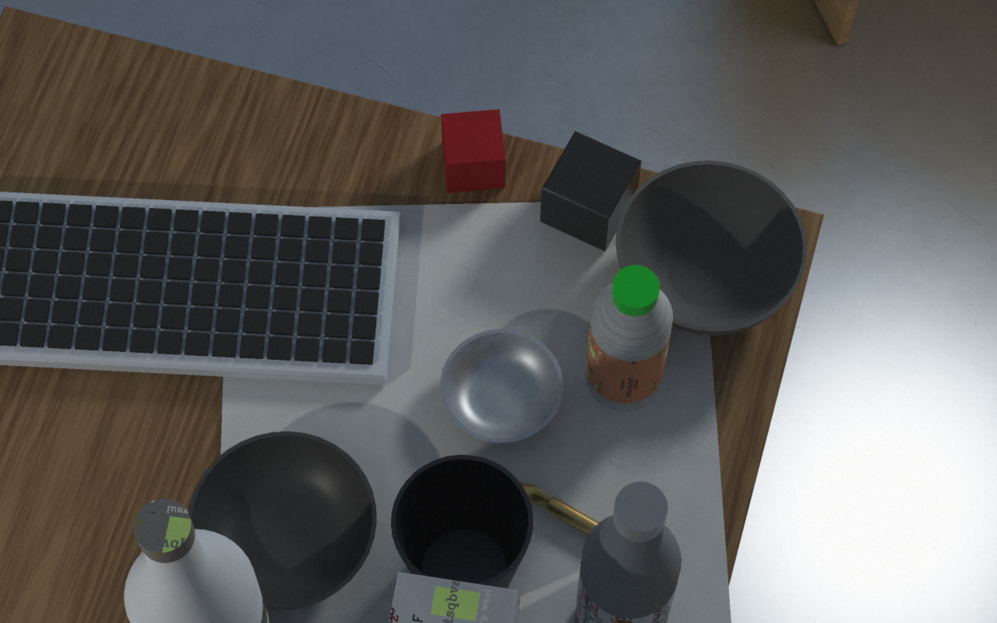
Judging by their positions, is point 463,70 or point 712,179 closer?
point 712,179

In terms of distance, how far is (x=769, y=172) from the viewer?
2.639 metres

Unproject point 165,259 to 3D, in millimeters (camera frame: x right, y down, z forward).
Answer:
(-234, -36, 1513)

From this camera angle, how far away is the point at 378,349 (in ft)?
4.871

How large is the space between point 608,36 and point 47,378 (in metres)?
1.368

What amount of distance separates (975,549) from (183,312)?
4.066 feet

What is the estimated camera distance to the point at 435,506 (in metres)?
1.401

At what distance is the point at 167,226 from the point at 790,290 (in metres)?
0.439

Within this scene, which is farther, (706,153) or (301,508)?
(706,153)

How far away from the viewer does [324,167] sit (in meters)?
1.564

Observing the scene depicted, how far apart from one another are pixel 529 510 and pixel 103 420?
32.5cm

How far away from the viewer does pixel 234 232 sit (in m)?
1.520

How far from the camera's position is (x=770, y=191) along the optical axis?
4.926 feet

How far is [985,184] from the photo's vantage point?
263.2 cm

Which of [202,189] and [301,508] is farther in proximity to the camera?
[202,189]

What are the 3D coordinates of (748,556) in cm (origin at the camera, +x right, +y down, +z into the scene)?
(28.2, 27.7, 243.1)

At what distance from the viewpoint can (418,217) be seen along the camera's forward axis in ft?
5.065

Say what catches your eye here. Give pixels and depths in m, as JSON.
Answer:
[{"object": "cube", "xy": [473, 150], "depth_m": 1.522}, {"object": "bottle", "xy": [629, 561], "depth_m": 1.247}]
